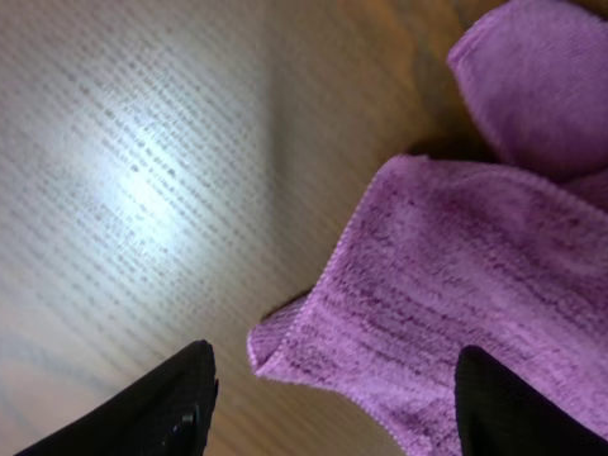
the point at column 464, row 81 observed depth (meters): 0.129
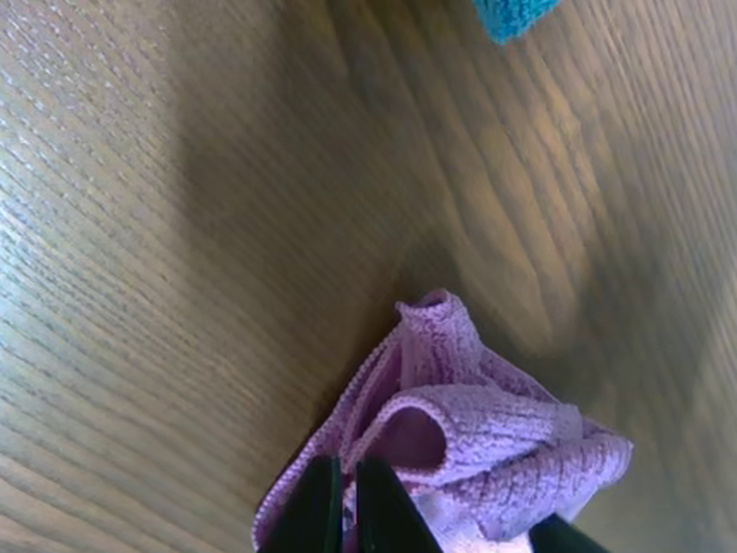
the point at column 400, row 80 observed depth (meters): 0.196
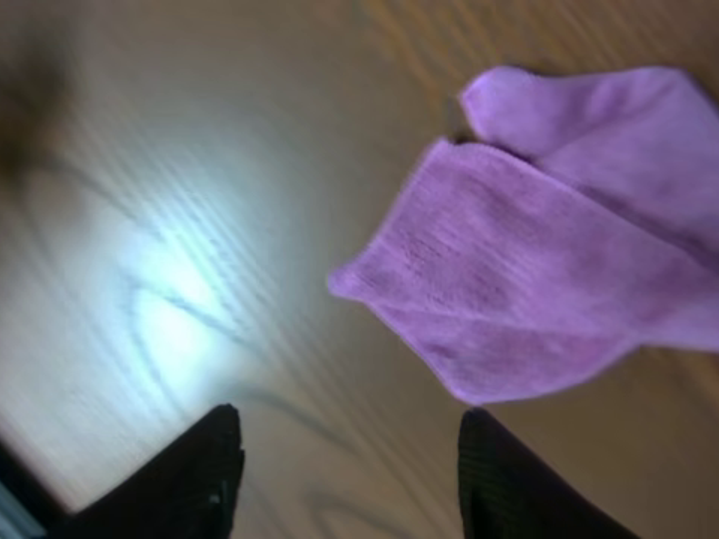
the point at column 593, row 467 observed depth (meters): 0.305
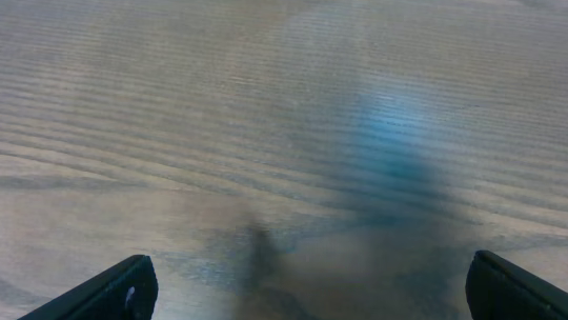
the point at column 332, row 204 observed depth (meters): 0.186
